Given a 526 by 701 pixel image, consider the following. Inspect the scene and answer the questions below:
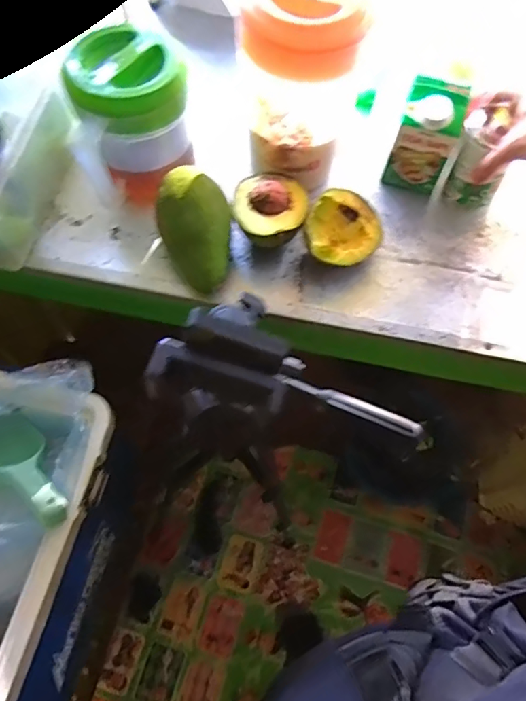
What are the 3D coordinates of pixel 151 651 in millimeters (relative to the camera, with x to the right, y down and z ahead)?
(-270, 727, 1204)

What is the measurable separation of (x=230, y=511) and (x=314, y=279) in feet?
3.090

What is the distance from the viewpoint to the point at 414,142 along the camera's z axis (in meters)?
0.596

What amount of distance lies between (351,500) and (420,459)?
0.213 m

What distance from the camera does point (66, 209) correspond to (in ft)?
2.057

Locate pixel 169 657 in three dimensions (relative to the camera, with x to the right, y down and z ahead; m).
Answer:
(-0.226, 0.742, 1.205)

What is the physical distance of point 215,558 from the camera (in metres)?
1.305

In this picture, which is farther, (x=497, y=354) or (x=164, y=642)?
(x=164, y=642)

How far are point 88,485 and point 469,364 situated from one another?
467mm

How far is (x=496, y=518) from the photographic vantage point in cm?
126.7

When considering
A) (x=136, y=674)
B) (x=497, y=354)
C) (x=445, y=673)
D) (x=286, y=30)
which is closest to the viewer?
(x=445, y=673)

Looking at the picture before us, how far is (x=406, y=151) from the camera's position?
0.610 metres

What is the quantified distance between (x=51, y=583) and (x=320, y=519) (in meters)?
0.894

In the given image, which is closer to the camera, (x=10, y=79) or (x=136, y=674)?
(x=10, y=79)

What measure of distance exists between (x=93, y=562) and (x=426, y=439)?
35.71 inches

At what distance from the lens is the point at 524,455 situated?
4.019ft

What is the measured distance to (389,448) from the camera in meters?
1.335

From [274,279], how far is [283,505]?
0.876 m

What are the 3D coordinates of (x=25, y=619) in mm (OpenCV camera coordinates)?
(-246, 280, 518)

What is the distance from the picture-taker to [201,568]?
126.4cm

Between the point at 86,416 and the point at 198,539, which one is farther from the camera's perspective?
the point at 198,539

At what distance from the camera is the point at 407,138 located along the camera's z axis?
59.4cm

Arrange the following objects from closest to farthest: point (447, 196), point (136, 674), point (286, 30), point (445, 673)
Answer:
point (445, 673) < point (286, 30) < point (447, 196) < point (136, 674)
